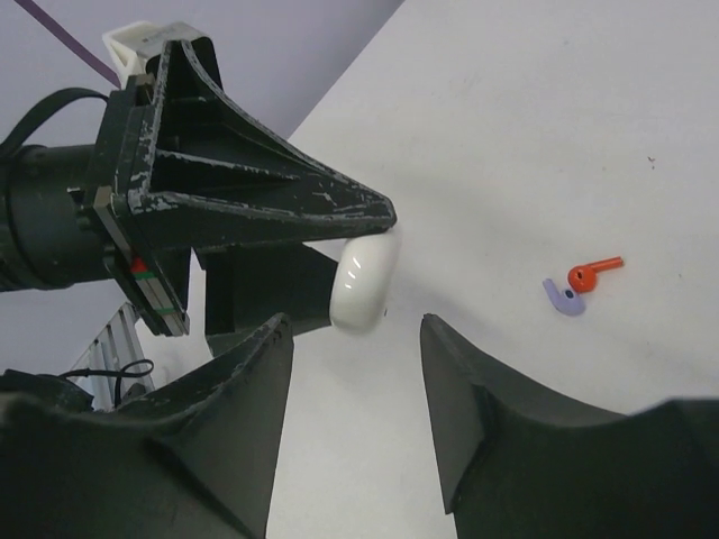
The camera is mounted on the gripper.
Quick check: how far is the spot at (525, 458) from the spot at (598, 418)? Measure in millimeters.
Approximately 14 mm.

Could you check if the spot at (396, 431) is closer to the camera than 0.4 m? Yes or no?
yes

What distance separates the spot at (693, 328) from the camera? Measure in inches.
Close to 8.7 in.

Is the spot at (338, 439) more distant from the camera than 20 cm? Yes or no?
yes

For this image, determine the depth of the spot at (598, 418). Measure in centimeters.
Close to 6.5 cm.

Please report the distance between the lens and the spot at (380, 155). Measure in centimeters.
I'd estimate 47.7 cm.

